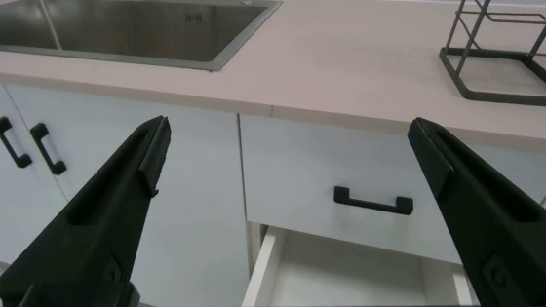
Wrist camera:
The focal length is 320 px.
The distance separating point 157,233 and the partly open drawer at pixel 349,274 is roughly 0.392 metres.
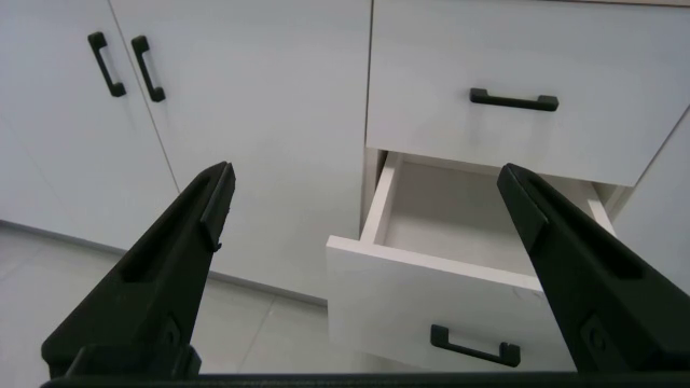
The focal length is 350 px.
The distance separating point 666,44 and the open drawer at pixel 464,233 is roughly 0.375 metres.
